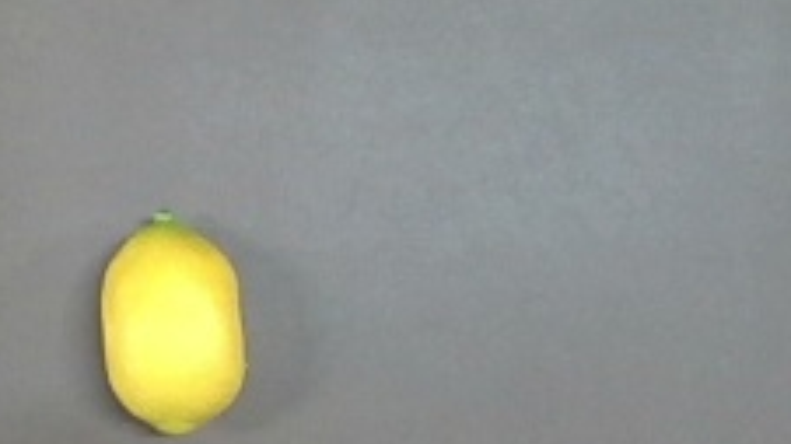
Query: If the image were mirrored left to right before planning, on which side, right or left, would the lemon appear?
Result: right
Query: Is the lemon closest to the left or right edge of the photo?
Result: left
